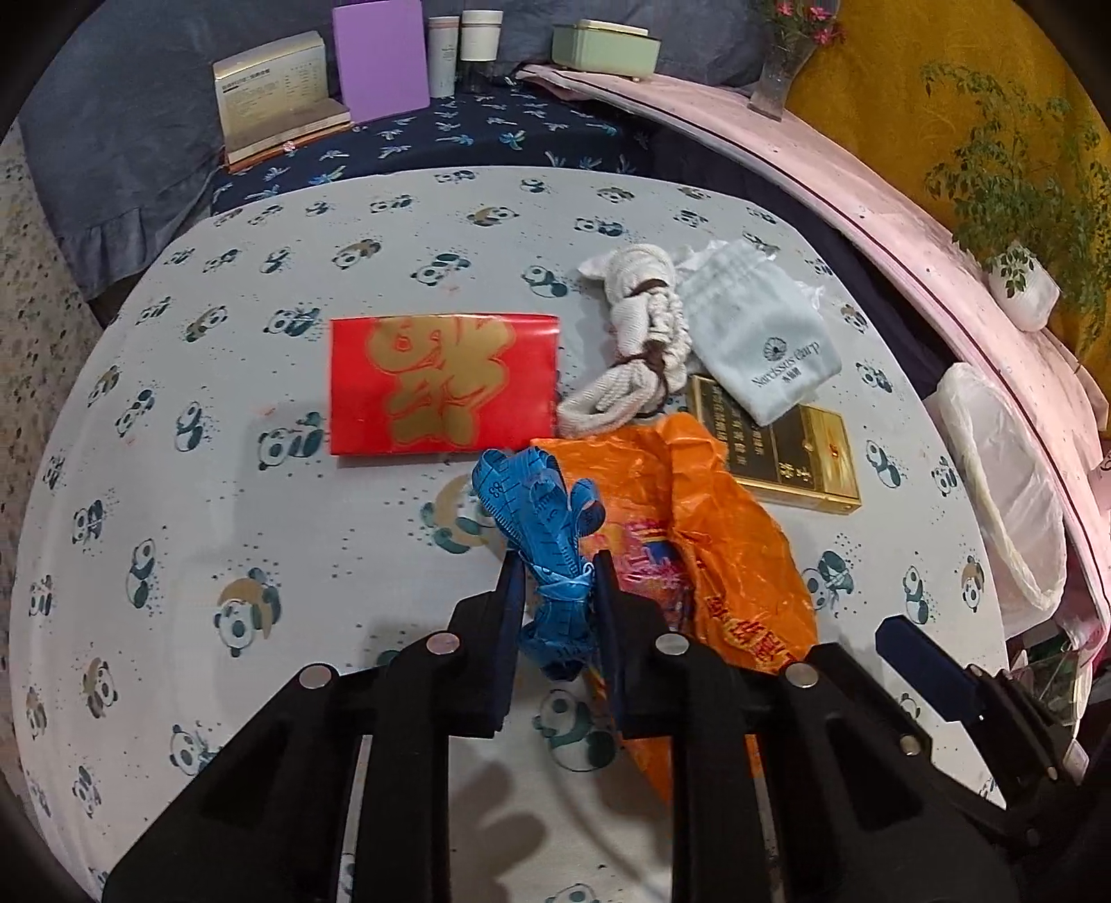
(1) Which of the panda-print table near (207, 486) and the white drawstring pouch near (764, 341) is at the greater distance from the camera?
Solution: white drawstring pouch
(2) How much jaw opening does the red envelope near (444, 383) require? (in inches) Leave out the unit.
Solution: 2.1
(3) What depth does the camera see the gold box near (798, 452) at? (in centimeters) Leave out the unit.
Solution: 18.2
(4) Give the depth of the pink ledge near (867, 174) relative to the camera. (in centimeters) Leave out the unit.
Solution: 63.3
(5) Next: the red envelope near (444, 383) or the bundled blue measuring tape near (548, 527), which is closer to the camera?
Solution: bundled blue measuring tape
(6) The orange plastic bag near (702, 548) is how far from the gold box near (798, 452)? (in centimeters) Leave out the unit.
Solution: 8.0
